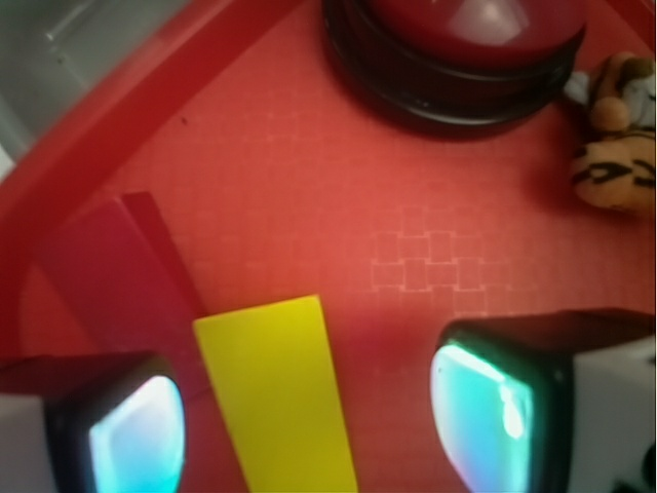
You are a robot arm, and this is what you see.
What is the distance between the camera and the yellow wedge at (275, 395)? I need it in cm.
8.2 centimeters.
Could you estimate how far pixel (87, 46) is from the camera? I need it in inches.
6.7 inches.
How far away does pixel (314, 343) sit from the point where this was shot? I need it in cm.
7.9 centimeters.
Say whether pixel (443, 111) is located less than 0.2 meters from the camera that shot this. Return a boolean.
True
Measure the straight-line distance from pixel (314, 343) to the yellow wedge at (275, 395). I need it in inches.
0.7 inches.
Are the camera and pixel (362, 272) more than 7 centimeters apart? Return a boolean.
True
